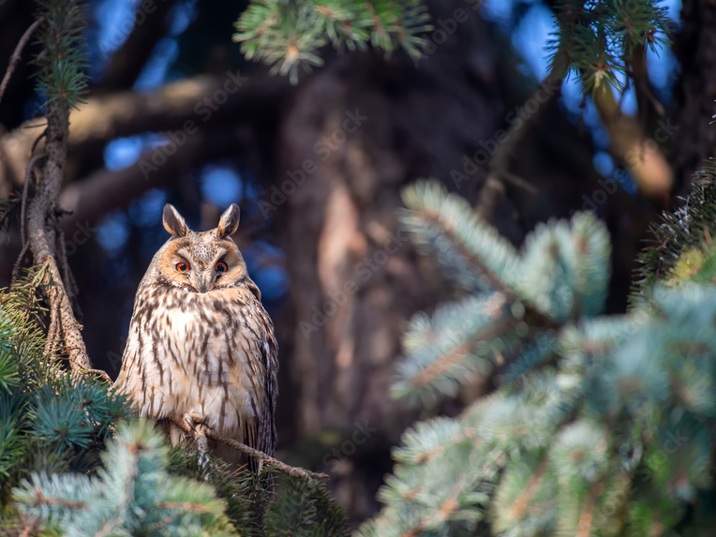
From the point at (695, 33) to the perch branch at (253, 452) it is 1.01 meters.
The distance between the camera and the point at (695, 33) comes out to 1.57 meters.
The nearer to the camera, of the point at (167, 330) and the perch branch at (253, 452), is the perch branch at (253, 452).
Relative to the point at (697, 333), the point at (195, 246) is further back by 0.84 meters.
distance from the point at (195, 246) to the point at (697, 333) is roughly 0.94 meters
